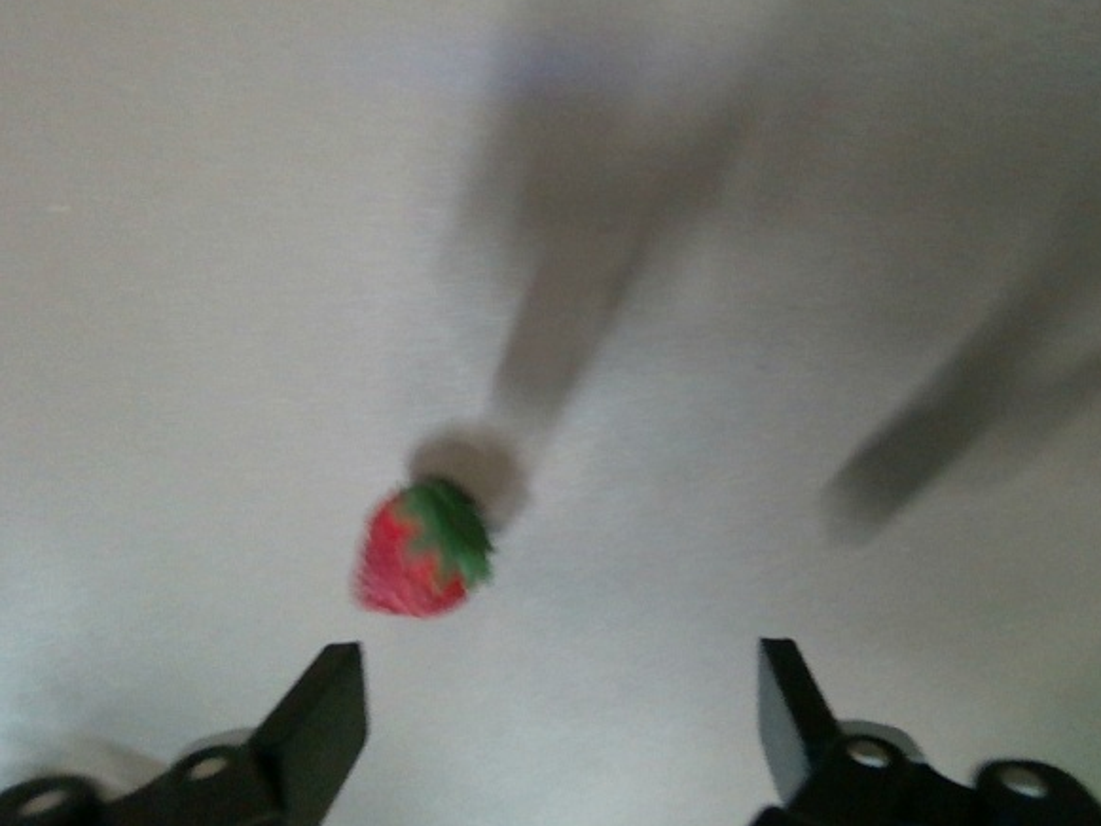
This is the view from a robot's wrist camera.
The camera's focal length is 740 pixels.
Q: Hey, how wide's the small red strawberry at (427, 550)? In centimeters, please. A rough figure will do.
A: It's about 3 cm across.
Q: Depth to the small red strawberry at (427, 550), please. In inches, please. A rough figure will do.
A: Maybe 7 in.
